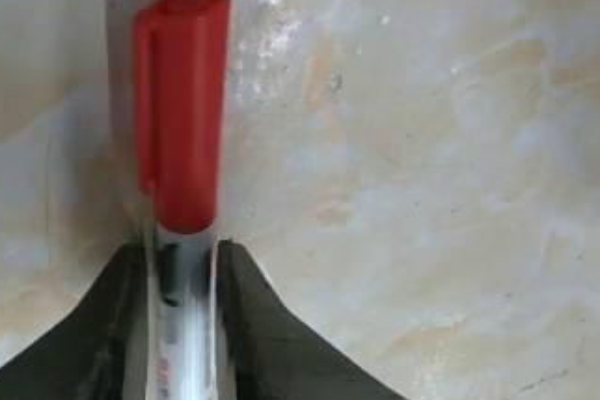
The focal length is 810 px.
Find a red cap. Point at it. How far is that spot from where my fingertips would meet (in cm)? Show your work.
Where the fingertips would meet: pixel (180, 263), depth ≈ 14.9 cm
Red cap: pixel (181, 26), depth ≈ 11.9 cm
Ahead = object depth - fingertip depth = 11.9 - 14.9 = -3.0 cm
Right of the fingertips ≈ 0.0 cm
Down from the fingertips ≈ -3.9 cm
Total distance = √(ahead² + right² + down²) = √((-3.0)² + 0.0² + (-3.9)²) = 4.9 cm
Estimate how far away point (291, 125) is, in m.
0.146
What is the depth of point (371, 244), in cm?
16.6
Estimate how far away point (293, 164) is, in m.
0.150
